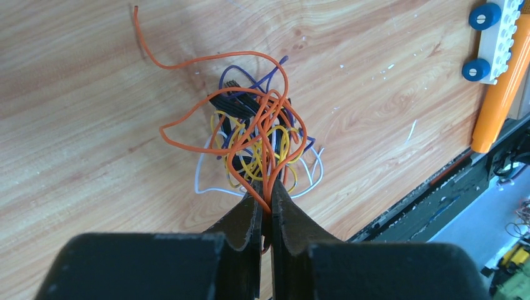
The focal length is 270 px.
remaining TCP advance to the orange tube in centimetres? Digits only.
22

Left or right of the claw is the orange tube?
right

